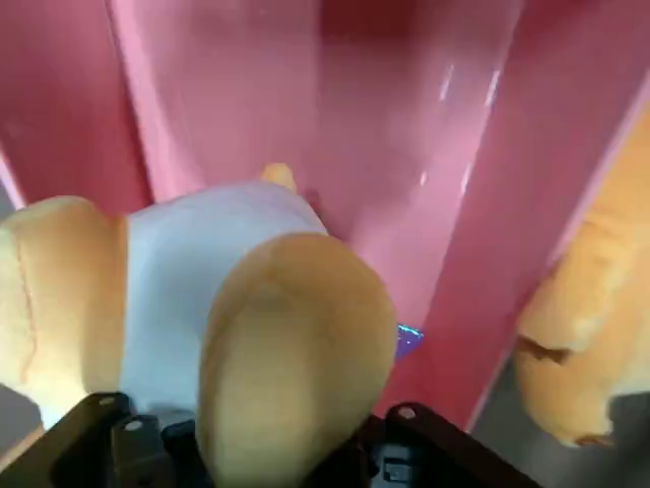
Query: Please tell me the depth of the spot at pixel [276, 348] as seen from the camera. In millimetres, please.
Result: 86
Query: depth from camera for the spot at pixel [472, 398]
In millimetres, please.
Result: 264
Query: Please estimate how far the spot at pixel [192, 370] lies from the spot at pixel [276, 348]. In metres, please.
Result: 0.038
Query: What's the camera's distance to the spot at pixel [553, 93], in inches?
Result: 7.3
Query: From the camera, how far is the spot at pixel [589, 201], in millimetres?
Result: 167
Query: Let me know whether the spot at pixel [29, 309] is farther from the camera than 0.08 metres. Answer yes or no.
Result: yes
